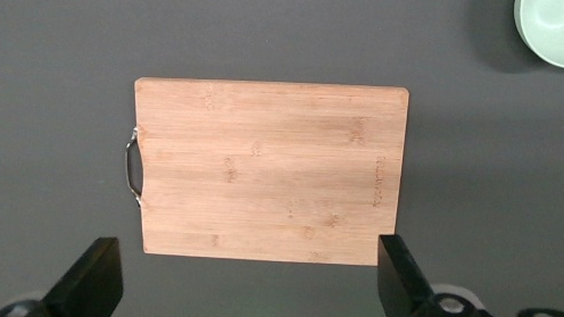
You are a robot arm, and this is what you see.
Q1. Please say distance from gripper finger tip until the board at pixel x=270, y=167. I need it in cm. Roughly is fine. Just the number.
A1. 39

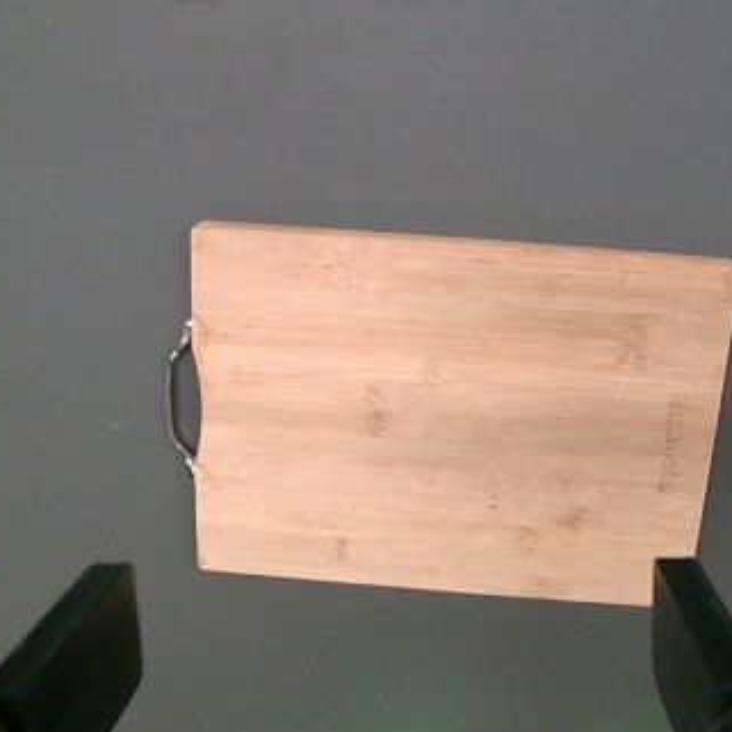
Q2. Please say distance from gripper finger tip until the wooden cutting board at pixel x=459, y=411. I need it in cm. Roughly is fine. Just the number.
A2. 40

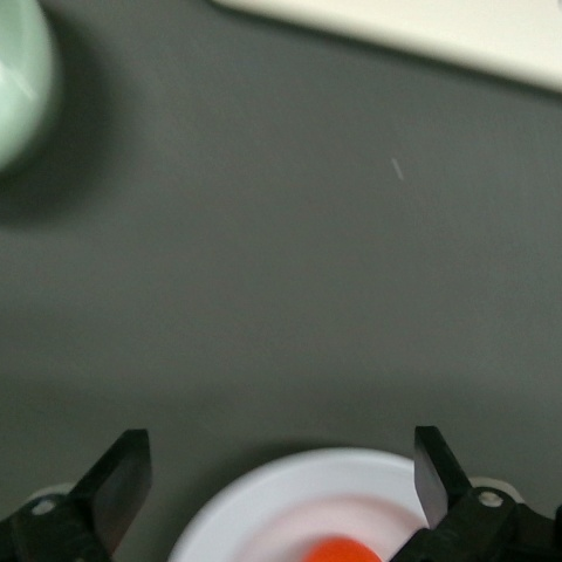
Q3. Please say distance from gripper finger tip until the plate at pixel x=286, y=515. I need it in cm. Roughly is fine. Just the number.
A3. 16

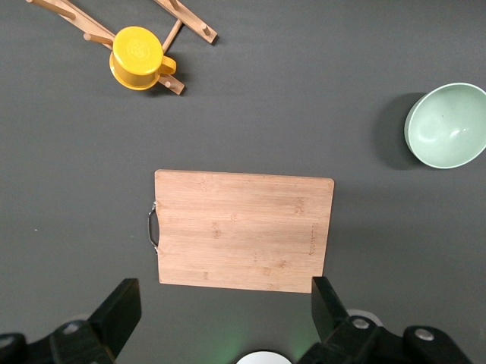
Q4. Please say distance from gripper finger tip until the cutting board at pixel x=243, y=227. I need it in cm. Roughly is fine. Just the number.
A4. 40

